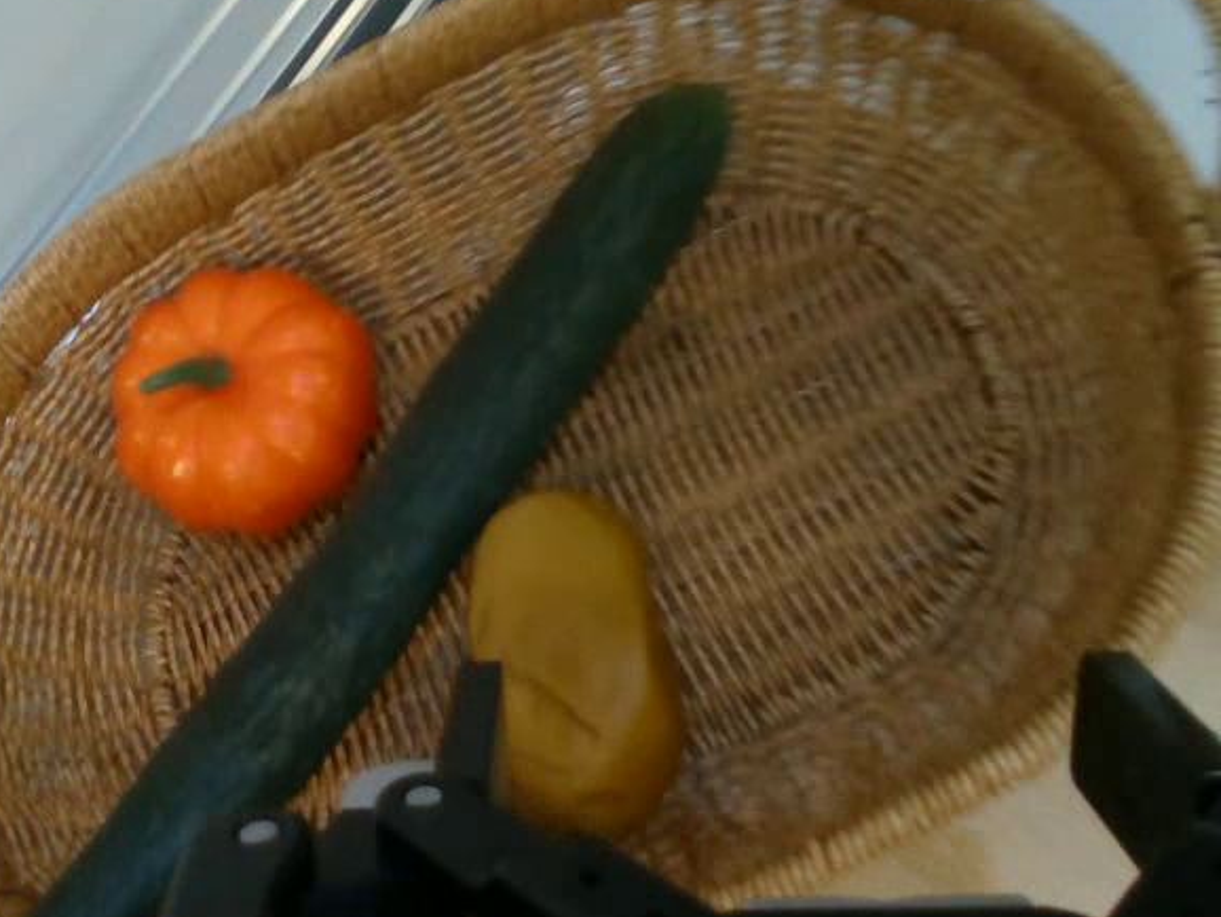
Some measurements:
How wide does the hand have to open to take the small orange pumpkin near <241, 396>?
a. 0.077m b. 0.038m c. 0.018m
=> a
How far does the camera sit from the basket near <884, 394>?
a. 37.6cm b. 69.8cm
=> a
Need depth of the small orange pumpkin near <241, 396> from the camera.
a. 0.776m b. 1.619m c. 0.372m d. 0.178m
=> c
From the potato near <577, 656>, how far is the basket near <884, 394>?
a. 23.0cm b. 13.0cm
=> b
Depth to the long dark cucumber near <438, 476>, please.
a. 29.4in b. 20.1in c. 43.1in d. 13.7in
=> d
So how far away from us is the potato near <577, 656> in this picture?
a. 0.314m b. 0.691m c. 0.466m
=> a
